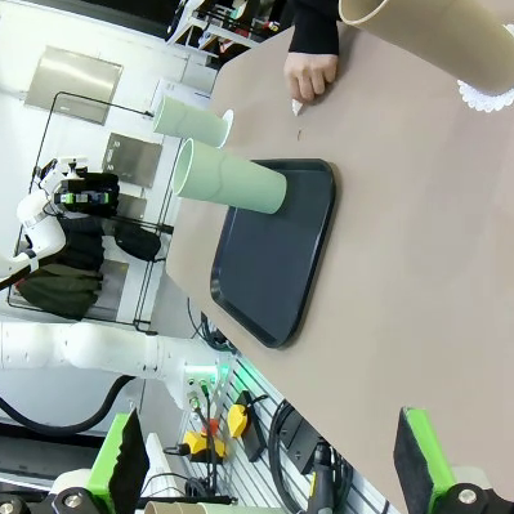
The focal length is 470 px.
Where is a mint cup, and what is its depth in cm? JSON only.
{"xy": [211, 175], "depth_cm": 63.4}
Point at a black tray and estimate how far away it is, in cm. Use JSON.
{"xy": [266, 262], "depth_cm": 71.9}
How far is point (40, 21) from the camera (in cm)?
352.8
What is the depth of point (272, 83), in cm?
83.6
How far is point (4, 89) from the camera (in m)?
3.595
